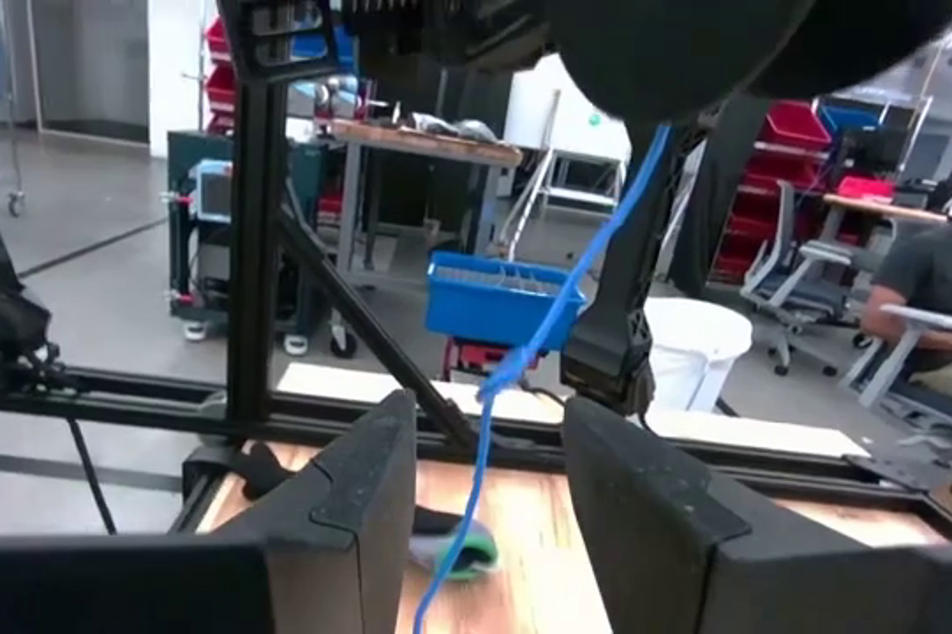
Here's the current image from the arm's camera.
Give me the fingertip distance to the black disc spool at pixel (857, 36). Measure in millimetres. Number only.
85
